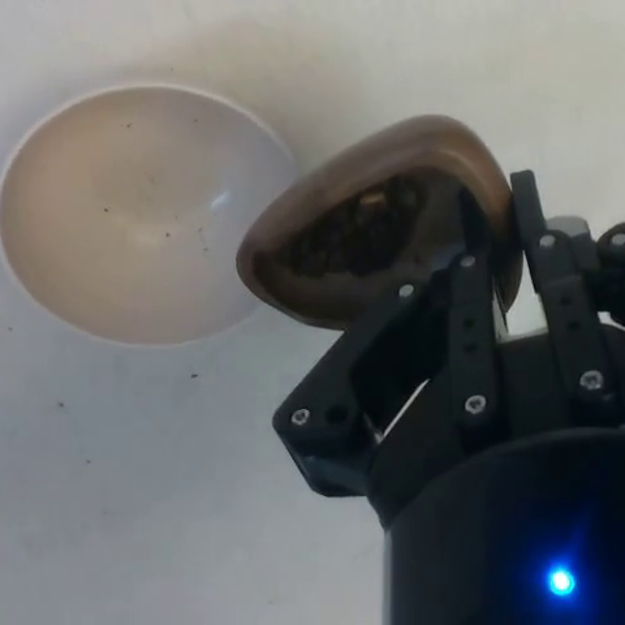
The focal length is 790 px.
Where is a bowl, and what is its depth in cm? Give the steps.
Location: (129, 208)
Edges: (99, 337), (176, 88)
Size in pixels = √((176 - 99)² + (337 - 88)²) = 261 px
Actual size ≈ 11.9 cm
Depth = focal length × actual size / size in pixels = 790 × 11.9 / 261 = 36.0 cm
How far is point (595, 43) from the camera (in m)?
0.38
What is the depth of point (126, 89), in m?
0.33
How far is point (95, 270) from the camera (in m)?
0.36
